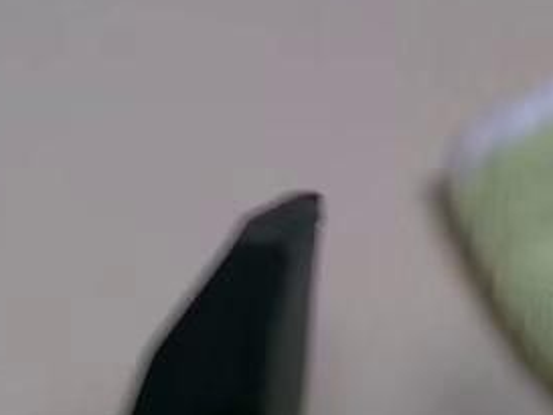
In the real scene, pixel (65, 27) and pixel (246, 67) are separated by 2.4 in, point to point.
Pixel (468, 219) lies at roughly 8.1 in from the camera.
Measured in 3D, the distance from pixel (69, 102) to pixel (485, 29) is 5.5 in.
As far as I can tell, pixel (69, 102) is 9.6 in from the camera.
The Euclidean distance from pixel (284, 13) to pixel (43, 181) measures 4.0 in.
